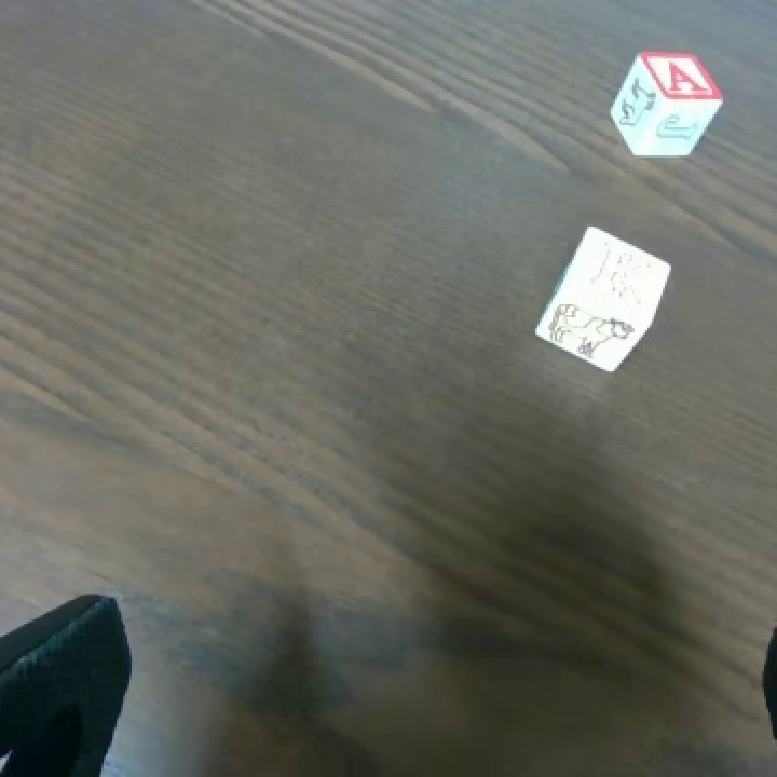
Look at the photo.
From the camera's view, is it false that the cube located at (601, 311) is to the right of the gripper?

no

If objects were handed over in order from the top of the image to the bottom, which of the block located at (668, 100) or the cube located at (601, 311) would be handed over last?

the cube

